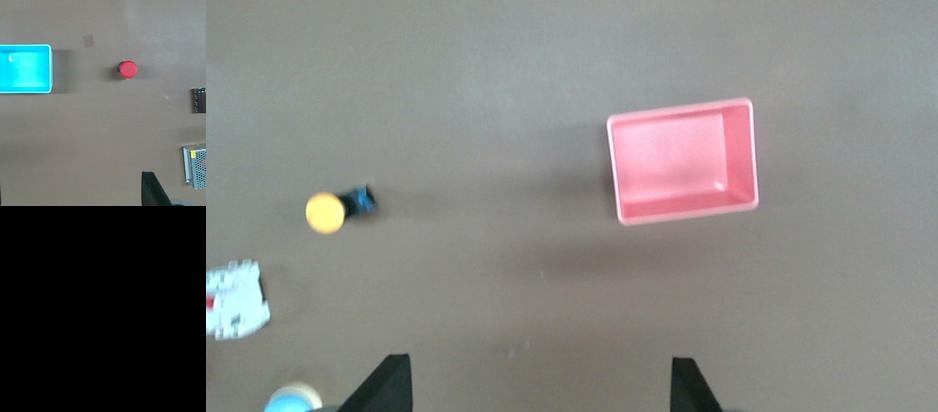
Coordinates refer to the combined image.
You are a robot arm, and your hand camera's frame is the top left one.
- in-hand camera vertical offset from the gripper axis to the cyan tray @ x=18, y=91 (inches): 0.8 up
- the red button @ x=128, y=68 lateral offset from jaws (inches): 3.9 to the right
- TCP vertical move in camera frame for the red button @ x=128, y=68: up
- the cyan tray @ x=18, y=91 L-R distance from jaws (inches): 5.9 to the left
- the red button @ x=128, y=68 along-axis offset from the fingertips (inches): 14.6
